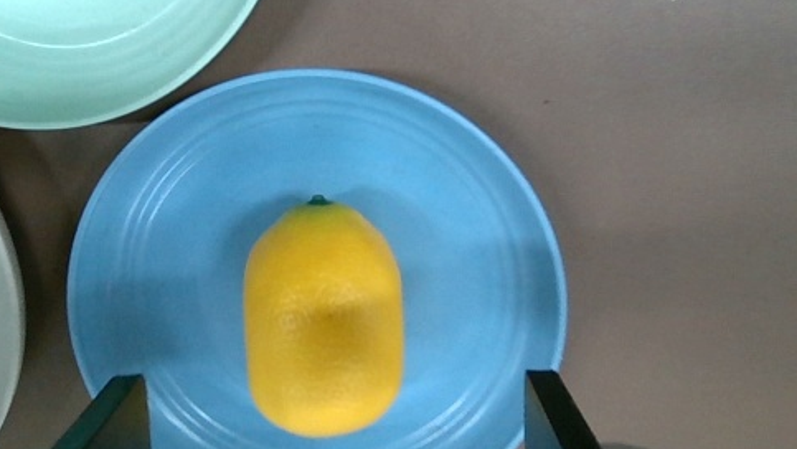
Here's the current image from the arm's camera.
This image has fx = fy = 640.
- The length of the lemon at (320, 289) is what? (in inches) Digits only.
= 3.2
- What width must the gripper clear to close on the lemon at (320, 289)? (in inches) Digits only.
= 2.1
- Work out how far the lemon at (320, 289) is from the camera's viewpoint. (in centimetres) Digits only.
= 21.0
